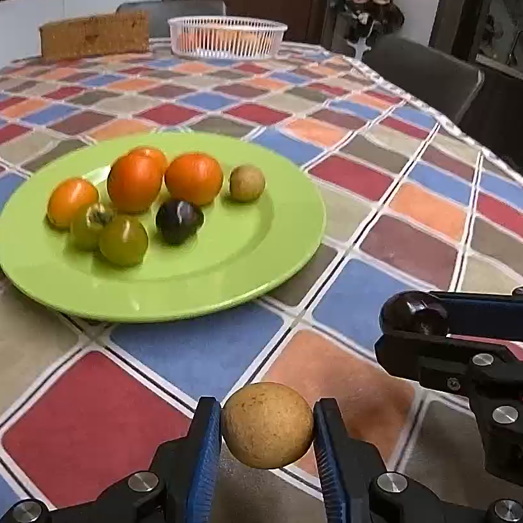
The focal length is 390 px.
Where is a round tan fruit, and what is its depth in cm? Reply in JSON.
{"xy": [266, 433], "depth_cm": 10.7}
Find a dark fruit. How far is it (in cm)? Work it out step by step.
Location: (179, 220)
Endpoints: (162, 240), (189, 203)
Apparent size = sqrt((189 - 162)^2 + (240 - 203)^2) = 46 px
Real size: about 2.7 cm
Distance = focal length * real size / apparent size = 390 * 2.7 / 46 = 22.9 cm
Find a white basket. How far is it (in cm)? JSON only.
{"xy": [227, 35], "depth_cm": 65.9}
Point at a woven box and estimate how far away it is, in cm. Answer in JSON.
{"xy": [94, 36], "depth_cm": 65.1}
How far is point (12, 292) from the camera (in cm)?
19.7
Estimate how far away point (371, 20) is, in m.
1.584
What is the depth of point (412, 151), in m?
0.419
